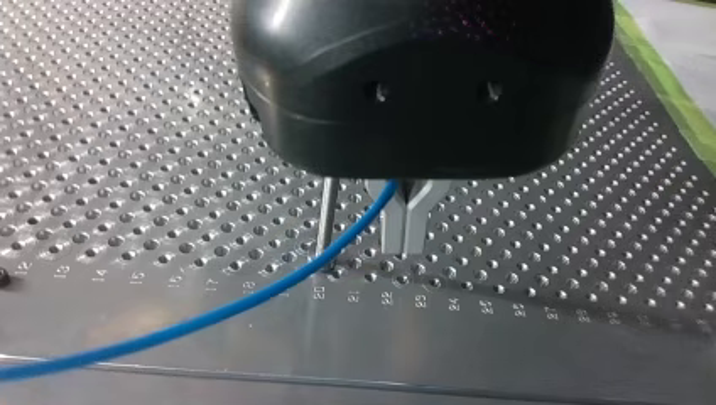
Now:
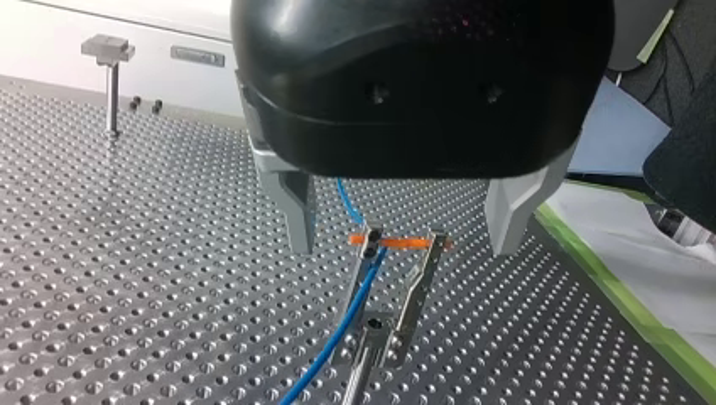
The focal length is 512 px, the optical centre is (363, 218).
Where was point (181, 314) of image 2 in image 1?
[230, 108]
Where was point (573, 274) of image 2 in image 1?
[640, 92]
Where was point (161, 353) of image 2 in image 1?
[211, 137]
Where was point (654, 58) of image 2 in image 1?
out of view
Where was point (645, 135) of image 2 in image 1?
out of view
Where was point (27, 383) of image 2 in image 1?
[104, 151]
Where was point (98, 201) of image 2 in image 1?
[165, 13]
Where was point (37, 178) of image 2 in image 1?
out of view
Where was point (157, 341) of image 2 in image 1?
[208, 128]
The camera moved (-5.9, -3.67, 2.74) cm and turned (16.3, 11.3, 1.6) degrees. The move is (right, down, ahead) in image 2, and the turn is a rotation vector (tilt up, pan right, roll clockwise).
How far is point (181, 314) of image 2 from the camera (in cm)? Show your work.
In image 1: (230, 108)
Lens distortion: small
Without the rotation = (230, 108) rotated by (-16.3, -11.3, -1.6) degrees = (117, 259)
Parallax in x = 117 - 181 = -64 px
Pixels from centre = 117 - 363 = -246 px
Depth = (focal length * move right - pixels from centre * move ahead) / parallax = (512 * (-5.9) - (-246) * 2.74) / (-64) = (-3020.8 - (-674.04)) / (-64) = -2346.76 / (-64) = 36.7 cm
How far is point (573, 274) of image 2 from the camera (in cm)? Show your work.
In image 1: (640, 92)
Lens distortion: small
Without the rotation = (640, 92) rotated by (-16.3, -11.3, -1.6) degrees = (513, 239)
Parallax in x = 513 - 573 = -60 px
Pixels from centre = 513 - 363 = 150 px
Depth = (focal length * move right - pixels from centre * move ahead) / parallax = (512 * (-5.9) - 150 * 2.74) / (-60) = (-3020.8 - 411) / (-60) = -3431.8 / (-60) = 57.2 cm
